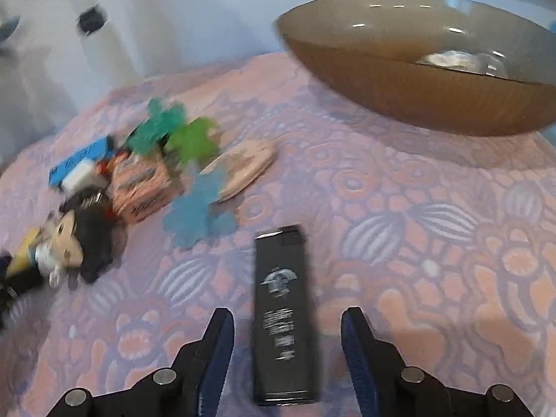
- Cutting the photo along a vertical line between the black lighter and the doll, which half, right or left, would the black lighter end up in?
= right
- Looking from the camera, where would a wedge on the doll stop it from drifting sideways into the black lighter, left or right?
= right
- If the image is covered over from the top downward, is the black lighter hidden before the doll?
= no
